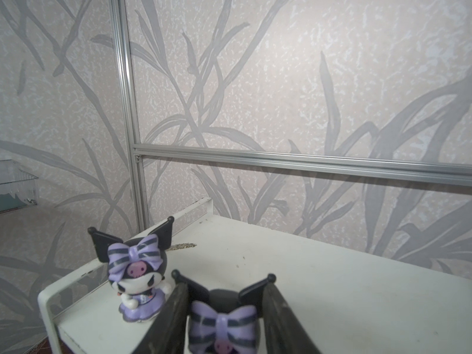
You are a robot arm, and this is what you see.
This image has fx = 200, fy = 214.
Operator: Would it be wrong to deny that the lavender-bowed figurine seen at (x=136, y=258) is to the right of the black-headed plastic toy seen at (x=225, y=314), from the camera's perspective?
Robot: no
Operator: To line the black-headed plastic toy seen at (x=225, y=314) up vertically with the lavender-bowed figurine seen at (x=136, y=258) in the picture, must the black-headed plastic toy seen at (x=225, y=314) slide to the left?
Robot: yes
